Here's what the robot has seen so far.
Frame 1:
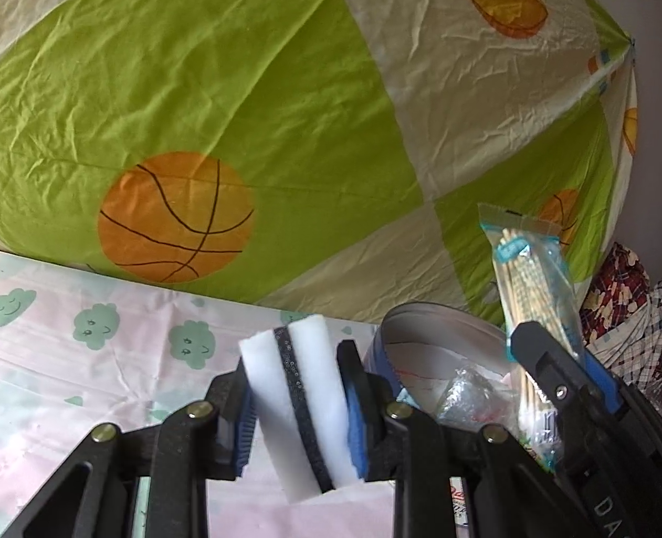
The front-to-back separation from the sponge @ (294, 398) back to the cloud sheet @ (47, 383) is 5.9 cm.
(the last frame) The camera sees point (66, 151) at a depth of 19.0 cm.
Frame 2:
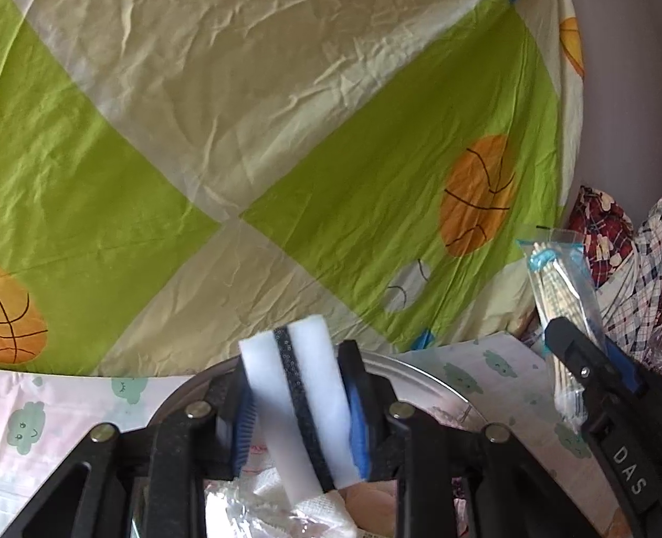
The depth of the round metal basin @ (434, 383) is 27.9 cm.
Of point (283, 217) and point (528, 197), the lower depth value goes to point (283, 217).
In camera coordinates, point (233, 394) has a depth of 8.4 cm.
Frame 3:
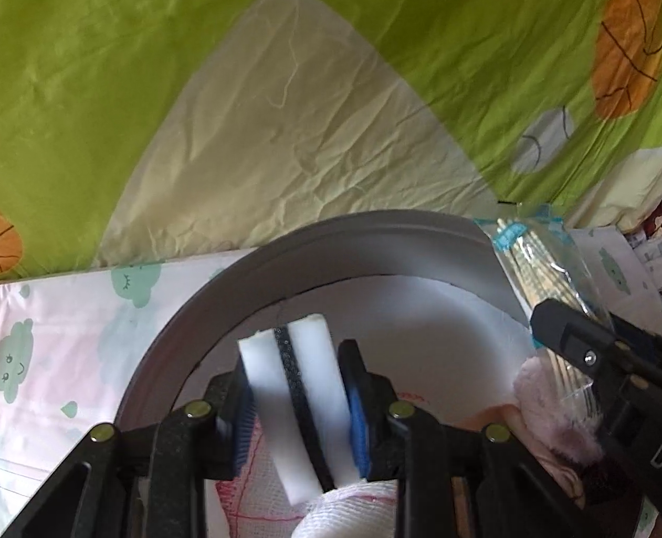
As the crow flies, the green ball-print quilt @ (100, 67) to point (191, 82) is 4.4 cm.
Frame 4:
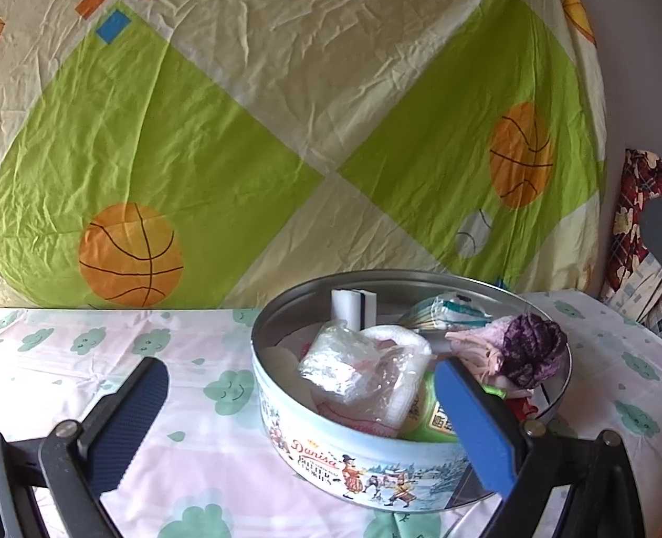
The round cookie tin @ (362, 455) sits 14.1 cm from the camera.
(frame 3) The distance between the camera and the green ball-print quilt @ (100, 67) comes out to 8.8 cm.
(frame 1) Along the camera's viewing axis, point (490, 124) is 31.2 cm out.
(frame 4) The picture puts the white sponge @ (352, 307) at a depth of 29.4 cm.
